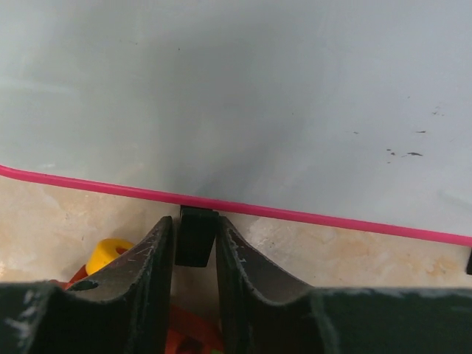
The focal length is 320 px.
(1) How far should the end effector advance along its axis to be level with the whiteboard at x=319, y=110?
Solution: ~0.032 m
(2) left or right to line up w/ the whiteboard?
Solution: Right
